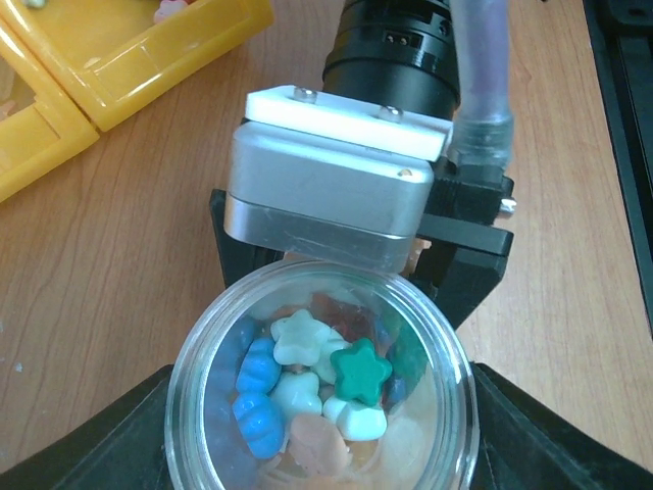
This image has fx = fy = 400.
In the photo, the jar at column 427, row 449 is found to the right of the gripper.
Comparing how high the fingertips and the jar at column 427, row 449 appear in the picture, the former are higher.
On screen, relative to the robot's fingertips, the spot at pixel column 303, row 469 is lower.
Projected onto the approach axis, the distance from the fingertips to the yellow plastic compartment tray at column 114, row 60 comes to 15 centimetres.
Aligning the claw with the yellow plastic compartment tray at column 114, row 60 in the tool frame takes 11 centimetres to the left and 7 centimetres up.
